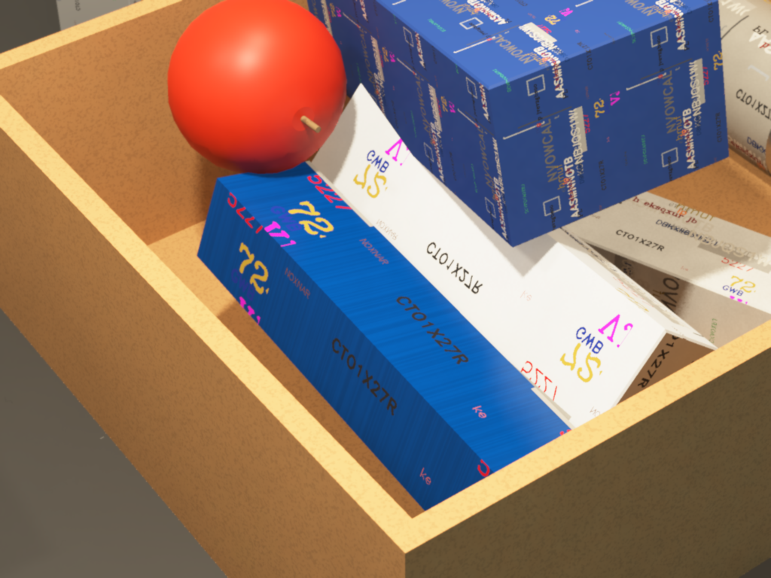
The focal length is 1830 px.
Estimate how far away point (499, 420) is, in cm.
63.6
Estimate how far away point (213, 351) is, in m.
0.594
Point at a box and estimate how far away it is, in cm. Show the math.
Location: (372, 333)
Endpoints: (313, 385), (423, 276)
Apparent size = √((423 − 313)² + (385 − 276)²) = 155 px
Actual size ≈ 5.8 cm
Depth = focal length × actual size / apparent size = 1830 × 5.8 / 155 = 68.5 cm
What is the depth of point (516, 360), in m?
0.673
